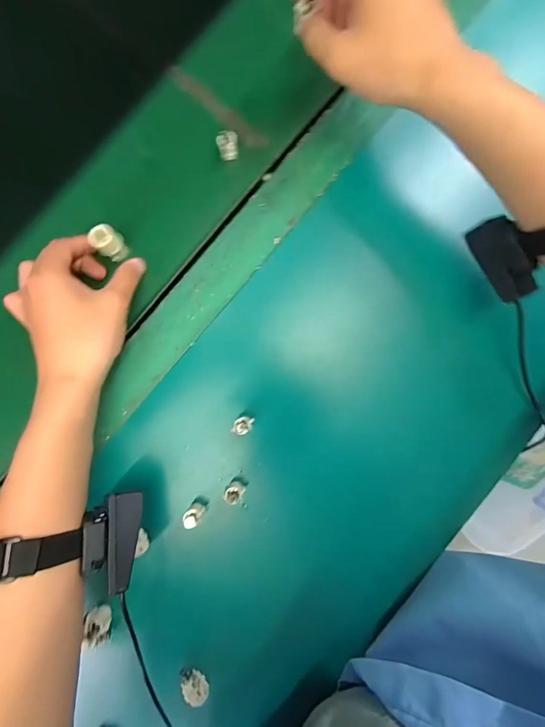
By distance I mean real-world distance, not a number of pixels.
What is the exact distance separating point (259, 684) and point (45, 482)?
26.9 cm

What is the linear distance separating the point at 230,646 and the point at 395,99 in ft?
1.585

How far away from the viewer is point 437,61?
24.0cm

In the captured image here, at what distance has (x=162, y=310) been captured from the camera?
0.346m

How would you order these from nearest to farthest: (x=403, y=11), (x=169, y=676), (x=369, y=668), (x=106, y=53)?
(x=403, y=11) → (x=369, y=668) → (x=169, y=676) → (x=106, y=53)

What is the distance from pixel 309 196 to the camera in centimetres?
34.5

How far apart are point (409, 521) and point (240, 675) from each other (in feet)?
0.695

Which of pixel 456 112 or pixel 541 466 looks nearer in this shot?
pixel 456 112

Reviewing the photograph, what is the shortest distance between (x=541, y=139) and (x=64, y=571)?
41.9cm

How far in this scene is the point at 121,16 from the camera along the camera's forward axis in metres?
0.422

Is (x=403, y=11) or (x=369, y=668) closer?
(x=403, y=11)

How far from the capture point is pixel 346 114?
0.350 m

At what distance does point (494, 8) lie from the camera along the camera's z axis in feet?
1.205

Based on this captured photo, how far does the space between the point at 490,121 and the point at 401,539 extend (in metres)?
0.344

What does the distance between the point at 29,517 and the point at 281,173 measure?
0.349 m

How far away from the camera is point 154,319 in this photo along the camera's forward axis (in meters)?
0.345

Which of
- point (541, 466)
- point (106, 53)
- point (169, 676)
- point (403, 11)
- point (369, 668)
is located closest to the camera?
point (403, 11)

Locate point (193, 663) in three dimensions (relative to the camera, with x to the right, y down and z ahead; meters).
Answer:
(-0.072, 0.275, 0.333)

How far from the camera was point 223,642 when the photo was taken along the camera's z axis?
13.55 inches

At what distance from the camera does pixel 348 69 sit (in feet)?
0.858

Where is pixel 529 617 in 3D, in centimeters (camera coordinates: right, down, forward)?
(15.7, 15.5, 22.1)

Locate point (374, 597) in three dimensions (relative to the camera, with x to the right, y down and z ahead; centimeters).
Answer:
(9.5, 21.8, 33.9)
